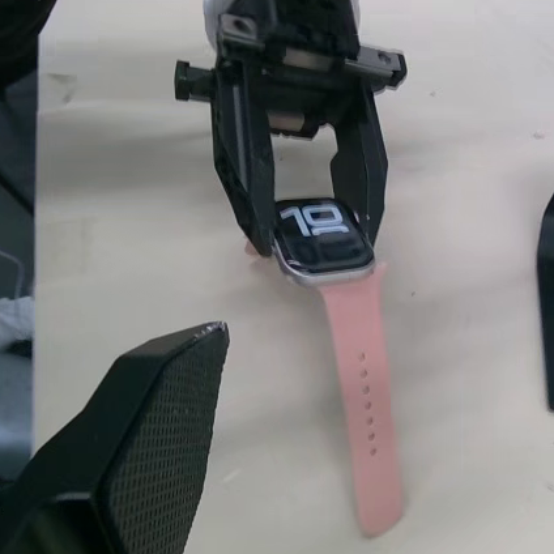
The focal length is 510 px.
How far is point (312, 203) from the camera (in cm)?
19.7
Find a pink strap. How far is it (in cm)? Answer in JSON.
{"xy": [353, 302], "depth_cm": 19.5}
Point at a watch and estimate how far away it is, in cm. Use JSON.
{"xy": [320, 246], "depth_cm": 18.5}
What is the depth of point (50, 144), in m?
0.33
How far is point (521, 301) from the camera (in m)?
0.29
